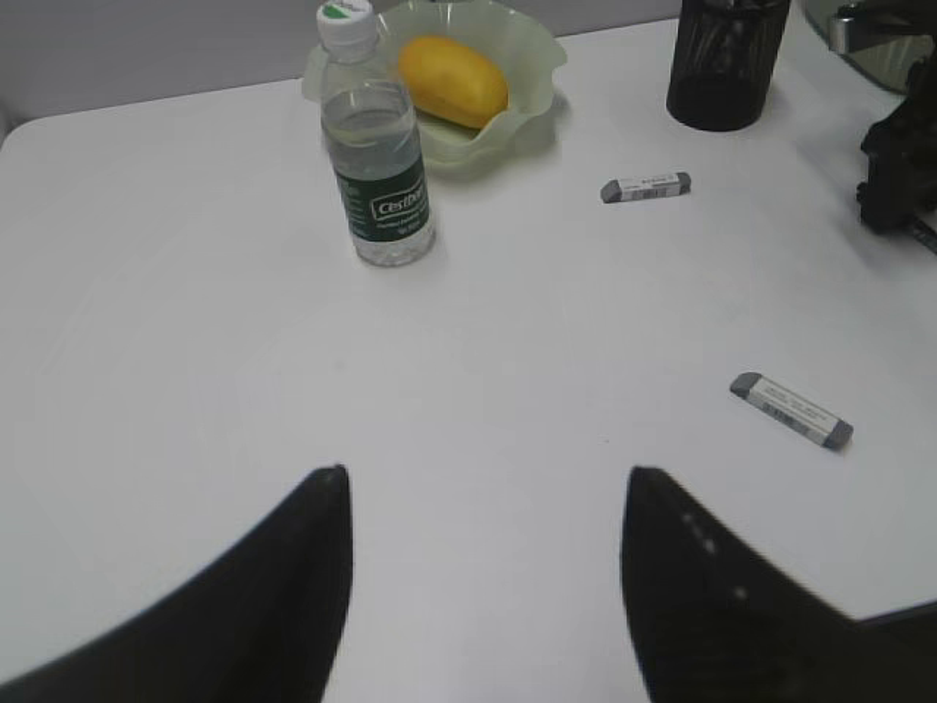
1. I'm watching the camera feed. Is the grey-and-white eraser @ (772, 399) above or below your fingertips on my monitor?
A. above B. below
A.
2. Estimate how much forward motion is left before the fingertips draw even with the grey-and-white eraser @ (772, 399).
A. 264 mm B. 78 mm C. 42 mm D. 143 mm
A.
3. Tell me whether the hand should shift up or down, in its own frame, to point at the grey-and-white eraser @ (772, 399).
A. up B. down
B.
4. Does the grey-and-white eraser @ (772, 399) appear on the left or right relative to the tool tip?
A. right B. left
A.
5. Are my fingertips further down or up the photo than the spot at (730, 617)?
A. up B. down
A.
